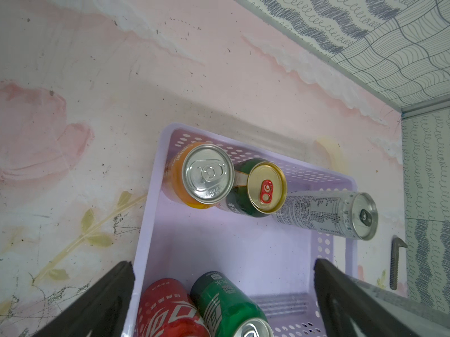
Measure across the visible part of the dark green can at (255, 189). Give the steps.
Physical span ≈ 6.2 cm
Endpoints: (245, 214), (268, 161)
Apparent span = √((268 - 245)² + (214 - 161)²) = 58 px
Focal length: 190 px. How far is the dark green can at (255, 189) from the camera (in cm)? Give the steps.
Distance = focal length × physical span / apparent span = 190 × 6.2 / 58 = 20.3 cm
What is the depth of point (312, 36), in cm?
46.3
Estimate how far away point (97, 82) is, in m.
0.254
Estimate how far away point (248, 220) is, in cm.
32.8
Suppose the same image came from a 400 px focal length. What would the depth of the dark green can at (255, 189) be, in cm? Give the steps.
Distance = focal length × physical span / apparent span = 400 × 6.2 / 58 = 42.8 cm
